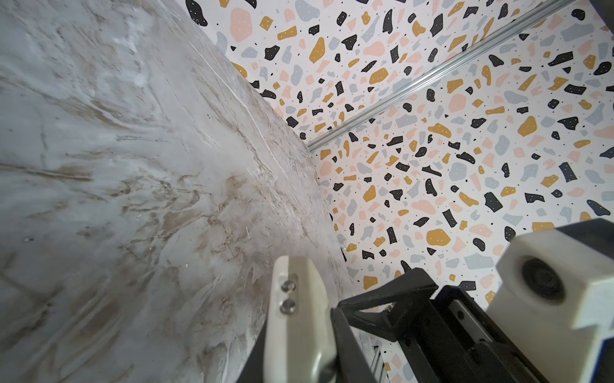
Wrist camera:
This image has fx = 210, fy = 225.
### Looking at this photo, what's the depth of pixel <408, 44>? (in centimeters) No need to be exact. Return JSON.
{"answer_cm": 65}

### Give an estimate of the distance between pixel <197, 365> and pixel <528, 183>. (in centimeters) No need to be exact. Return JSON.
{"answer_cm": 91}

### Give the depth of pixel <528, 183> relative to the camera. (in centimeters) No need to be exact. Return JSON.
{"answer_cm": 64}

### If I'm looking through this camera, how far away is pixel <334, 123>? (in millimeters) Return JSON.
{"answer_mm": 859}

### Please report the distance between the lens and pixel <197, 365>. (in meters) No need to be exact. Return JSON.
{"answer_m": 0.18}

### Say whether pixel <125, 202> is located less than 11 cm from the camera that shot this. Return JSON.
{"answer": false}

